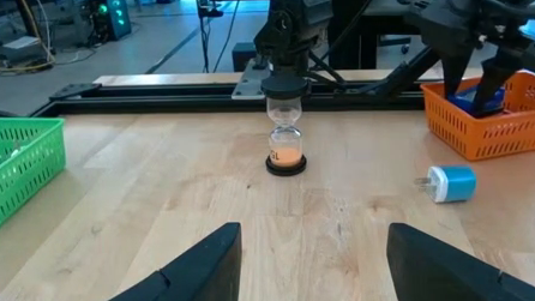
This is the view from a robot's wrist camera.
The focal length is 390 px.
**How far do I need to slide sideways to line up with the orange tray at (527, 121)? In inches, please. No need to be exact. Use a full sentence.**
The side-to-side move that centers the gripper on the orange tray at (527, 121) is 10 inches right.

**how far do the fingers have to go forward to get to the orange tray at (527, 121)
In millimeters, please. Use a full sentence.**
Projected onto the approach axis, the distance from the fingertips to the orange tray at (527, 121) comes to 293 millimeters.

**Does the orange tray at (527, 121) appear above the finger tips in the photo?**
Yes.

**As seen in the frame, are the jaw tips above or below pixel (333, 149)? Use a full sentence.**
In the frame, the jaw tips are below pixel (333, 149).

